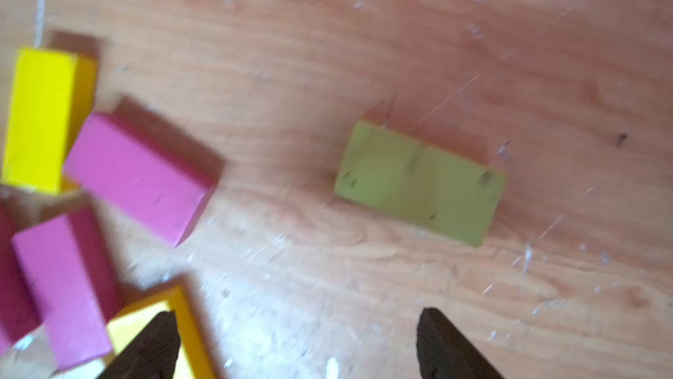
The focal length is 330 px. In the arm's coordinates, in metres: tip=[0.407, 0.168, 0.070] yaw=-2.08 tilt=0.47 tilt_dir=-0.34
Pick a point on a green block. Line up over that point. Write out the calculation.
Green block: at (417, 183)
Spot straight below the gripper: (312, 262)
Gap right in the image ≈ 0.043 m
Gap up in the image ≈ 0.036 m
Image right, in the arm's axes = (cos(yaw), sin(yaw)) = (cos(-2.08), sin(-2.08)) = (-0.487, -0.873)
Image up, in the arm's axes = (-sin(yaw), cos(yaw)) = (0.873, -0.487)
Move = gap right × image right + gap up × image up = 0.043 × (-0.487, -0.873) + 0.036 × (0.873, -0.487) = (0.010, -0.055) m
Goal = tip + move = (0.407, 0.168) + (0.010, -0.055) = (0.417, 0.113) m
Distance to move = √(0.010² + (-0.055)²) = 0.056 m
Lined up to begin with (within 0.02 m)? 0.056 ≥ 0.02, so no
